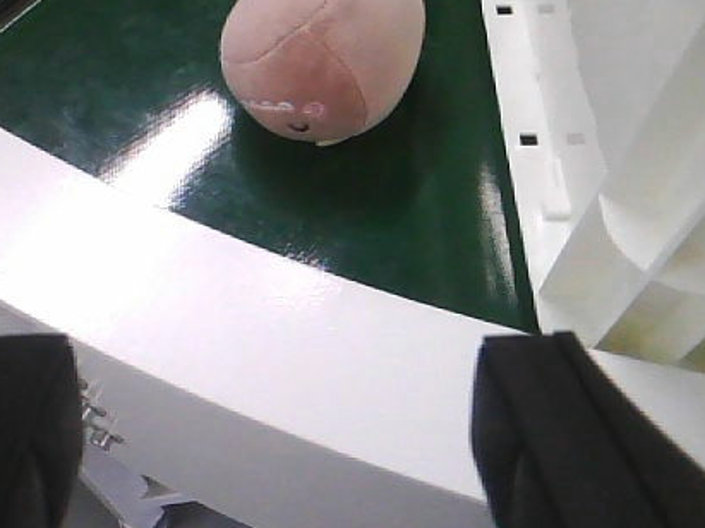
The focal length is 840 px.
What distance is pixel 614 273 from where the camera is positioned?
0.286m

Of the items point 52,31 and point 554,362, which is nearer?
point 554,362

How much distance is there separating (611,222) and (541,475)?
19.2cm

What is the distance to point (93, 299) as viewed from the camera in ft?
0.996

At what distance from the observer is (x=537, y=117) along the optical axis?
0.379 metres

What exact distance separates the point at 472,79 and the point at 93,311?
0.206 meters

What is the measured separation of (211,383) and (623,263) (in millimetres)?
140

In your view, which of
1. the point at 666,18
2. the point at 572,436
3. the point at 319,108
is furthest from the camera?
the point at 319,108

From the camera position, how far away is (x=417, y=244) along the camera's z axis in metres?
0.360

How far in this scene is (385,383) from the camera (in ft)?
0.967

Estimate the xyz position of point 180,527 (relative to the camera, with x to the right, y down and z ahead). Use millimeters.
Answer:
(-215, 326, 1088)

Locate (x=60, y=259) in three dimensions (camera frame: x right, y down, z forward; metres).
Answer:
(-0.108, -0.001, 0.309)

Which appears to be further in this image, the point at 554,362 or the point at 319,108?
the point at 319,108

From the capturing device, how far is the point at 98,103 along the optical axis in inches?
15.40

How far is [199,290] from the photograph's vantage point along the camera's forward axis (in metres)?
0.308

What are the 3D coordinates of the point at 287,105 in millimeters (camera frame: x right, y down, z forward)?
(-26, -64, 337)

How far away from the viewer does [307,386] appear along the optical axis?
294 mm

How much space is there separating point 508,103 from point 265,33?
119 millimetres

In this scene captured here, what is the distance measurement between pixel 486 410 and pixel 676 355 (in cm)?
21.4

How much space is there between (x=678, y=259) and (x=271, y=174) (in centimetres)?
18.0

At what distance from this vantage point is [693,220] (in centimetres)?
23.8

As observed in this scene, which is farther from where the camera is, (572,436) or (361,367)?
(361,367)

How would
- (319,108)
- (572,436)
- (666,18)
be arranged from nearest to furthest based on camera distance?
1. (572,436)
2. (666,18)
3. (319,108)
